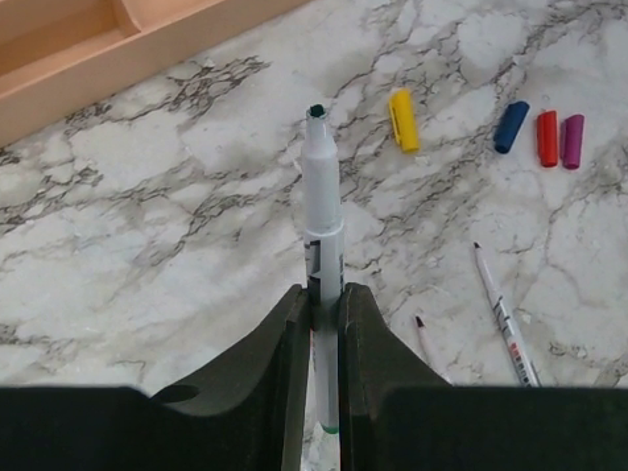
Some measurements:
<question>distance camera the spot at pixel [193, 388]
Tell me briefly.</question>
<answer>Its depth is about 7.8 cm.</answer>
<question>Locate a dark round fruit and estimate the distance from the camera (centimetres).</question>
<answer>No dark round fruit in view, so I can't say.</answer>
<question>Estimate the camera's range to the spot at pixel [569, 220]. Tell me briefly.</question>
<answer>35.2 cm.</answer>
